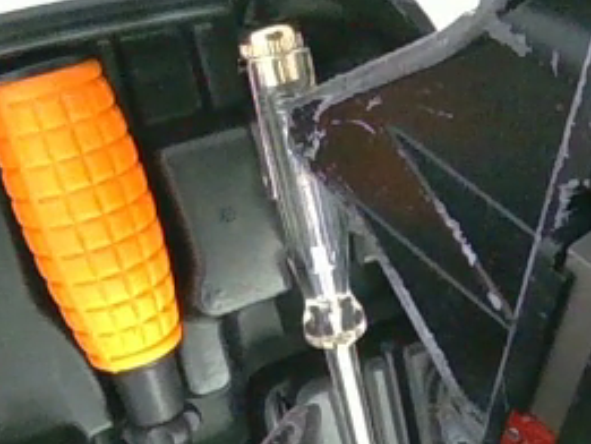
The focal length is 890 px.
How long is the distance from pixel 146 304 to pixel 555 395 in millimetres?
92

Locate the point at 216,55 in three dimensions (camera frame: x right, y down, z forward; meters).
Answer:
(-0.017, -0.035, 0.194)

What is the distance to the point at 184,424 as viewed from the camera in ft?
0.637

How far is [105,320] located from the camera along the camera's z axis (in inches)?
7.07

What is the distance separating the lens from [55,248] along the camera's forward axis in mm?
175

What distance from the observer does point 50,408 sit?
19.4 cm

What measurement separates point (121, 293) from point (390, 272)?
55 mm

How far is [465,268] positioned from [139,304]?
71 millimetres

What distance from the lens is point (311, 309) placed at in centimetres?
20.3

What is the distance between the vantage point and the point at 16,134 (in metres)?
0.170

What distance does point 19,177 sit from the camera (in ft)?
0.565

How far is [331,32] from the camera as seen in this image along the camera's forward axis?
0.201m

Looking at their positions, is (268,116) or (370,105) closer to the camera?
(370,105)

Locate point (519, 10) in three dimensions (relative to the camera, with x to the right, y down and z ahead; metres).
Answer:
(0.031, -0.029, 0.124)

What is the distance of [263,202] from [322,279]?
0.022 meters

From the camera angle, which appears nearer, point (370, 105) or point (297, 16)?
point (370, 105)

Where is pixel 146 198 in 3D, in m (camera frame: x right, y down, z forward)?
(-0.030, -0.004, 0.181)

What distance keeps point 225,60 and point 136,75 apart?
0.064 feet

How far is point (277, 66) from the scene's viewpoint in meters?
0.187

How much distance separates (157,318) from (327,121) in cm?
5.4
